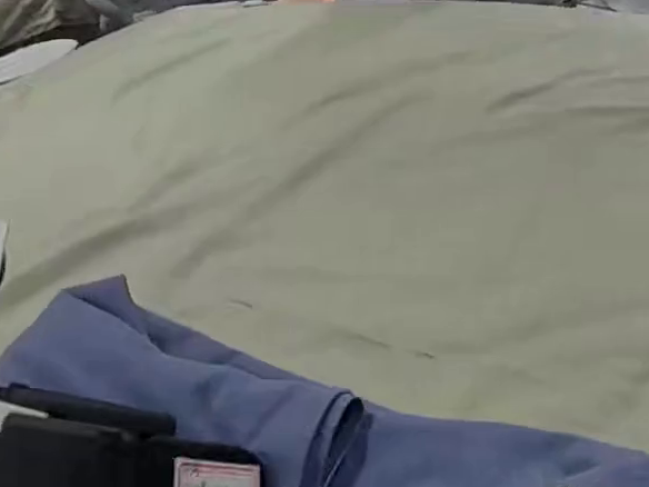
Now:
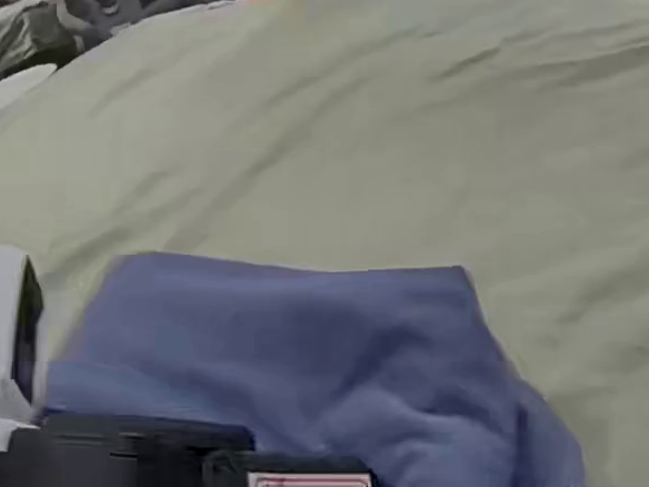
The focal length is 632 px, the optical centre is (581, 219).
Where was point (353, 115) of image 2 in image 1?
[401, 133]
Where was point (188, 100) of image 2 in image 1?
[222, 95]
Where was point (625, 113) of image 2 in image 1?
out of view
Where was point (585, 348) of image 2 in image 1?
out of view
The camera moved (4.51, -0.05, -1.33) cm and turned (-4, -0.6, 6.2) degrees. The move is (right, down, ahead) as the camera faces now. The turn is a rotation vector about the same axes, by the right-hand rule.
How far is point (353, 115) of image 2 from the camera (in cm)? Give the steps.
In image 1: (401, 133)
Lens distortion: too large to triangulate
Depth by eye ≈ 54.5 cm
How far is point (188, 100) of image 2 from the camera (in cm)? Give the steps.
In image 1: (222, 95)
Lens distortion: too large to triangulate
Depth by eye ≈ 63.8 cm
